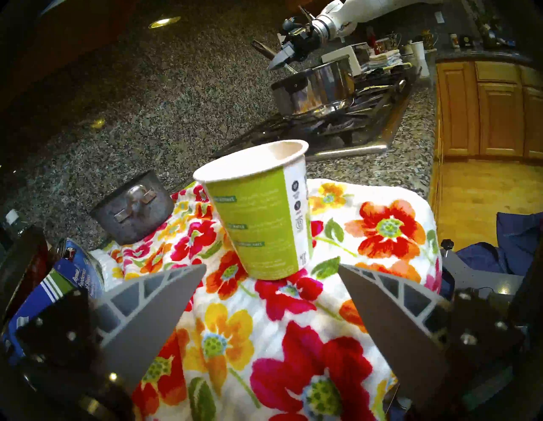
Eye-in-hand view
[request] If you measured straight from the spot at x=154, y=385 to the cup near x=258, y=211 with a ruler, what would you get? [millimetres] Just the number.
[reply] 149
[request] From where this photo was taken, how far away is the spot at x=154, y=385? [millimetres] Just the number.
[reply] 124
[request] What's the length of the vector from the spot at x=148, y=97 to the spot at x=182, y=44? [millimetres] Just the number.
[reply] 227
